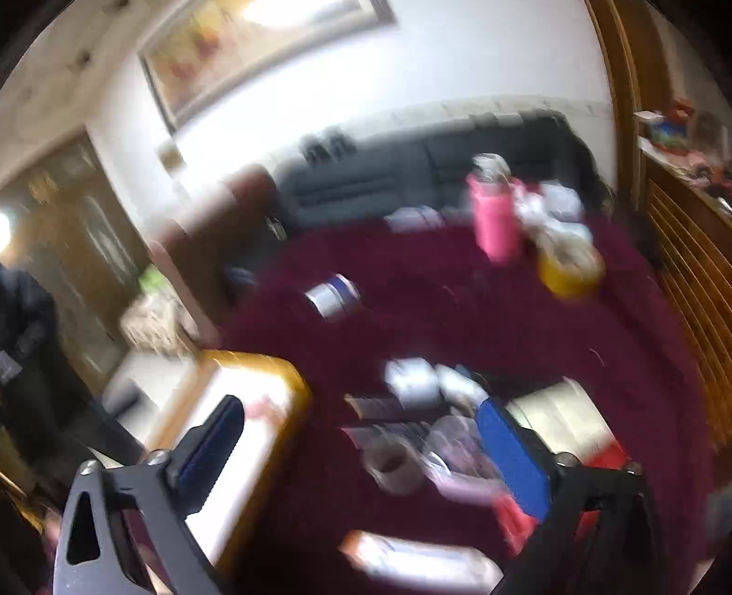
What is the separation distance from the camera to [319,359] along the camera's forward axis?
0.444 m

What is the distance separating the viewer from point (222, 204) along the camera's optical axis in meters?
1.446

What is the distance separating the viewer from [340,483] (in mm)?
279

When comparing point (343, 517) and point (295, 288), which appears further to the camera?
point (295, 288)

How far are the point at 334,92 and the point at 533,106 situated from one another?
1.145 m

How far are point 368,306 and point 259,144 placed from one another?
1774mm

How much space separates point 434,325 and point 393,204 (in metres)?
1.153

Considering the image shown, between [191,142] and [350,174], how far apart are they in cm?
147.9

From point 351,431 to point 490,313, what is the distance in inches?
10.56

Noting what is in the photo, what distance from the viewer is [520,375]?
31.8 centimetres

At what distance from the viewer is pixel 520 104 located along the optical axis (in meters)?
1.137

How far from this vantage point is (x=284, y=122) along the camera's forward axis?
1.561m

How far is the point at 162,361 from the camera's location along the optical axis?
1.939 m

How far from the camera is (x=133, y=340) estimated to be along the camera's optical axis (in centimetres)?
200.7

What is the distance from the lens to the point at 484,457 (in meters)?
0.232

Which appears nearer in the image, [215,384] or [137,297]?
[215,384]

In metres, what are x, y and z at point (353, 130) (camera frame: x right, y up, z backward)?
(-0.072, 1.014, -1.521)

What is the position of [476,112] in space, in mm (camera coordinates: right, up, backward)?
(615, 1041, -1261)

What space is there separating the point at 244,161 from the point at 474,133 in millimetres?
1562

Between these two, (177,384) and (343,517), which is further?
(177,384)

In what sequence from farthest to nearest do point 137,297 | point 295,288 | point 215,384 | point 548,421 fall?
1. point 137,297
2. point 295,288
3. point 215,384
4. point 548,421

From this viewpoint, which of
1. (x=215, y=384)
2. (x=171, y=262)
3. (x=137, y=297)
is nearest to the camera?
(x=215, y=384)

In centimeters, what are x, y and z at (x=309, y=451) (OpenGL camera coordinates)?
(-7.2, -19.6, -32.3)
